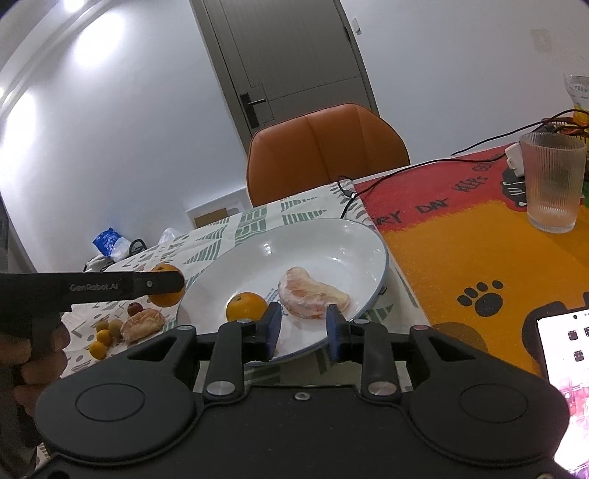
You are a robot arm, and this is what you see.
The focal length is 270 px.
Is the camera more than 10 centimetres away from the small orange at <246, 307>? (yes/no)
yes

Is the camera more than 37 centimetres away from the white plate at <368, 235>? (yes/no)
no

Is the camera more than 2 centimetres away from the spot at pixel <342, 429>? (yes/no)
yes

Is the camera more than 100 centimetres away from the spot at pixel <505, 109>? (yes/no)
no

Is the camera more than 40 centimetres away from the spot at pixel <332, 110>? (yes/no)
yes

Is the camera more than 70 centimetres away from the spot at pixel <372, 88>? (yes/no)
yes

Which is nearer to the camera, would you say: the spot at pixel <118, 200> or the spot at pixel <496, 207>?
the spot at pixel <496, 207>

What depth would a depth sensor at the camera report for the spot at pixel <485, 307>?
18.3 centimetres

